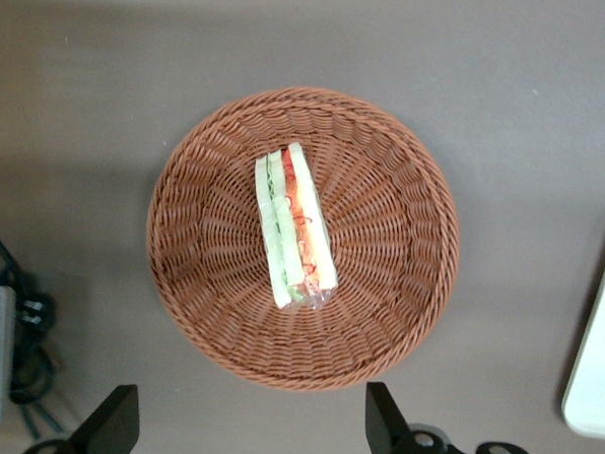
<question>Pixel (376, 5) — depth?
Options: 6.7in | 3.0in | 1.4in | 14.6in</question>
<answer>14.6in</answer>
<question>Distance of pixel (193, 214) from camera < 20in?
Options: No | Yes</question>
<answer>Yes</answer>
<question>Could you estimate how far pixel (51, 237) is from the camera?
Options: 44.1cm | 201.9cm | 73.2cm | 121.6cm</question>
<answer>44.1cm</answer>
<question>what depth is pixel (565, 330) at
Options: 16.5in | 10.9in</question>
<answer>16.5in</answer>
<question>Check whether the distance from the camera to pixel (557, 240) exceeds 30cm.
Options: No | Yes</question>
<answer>Yes</answer>
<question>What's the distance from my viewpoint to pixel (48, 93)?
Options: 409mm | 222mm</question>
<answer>409mm</answer>
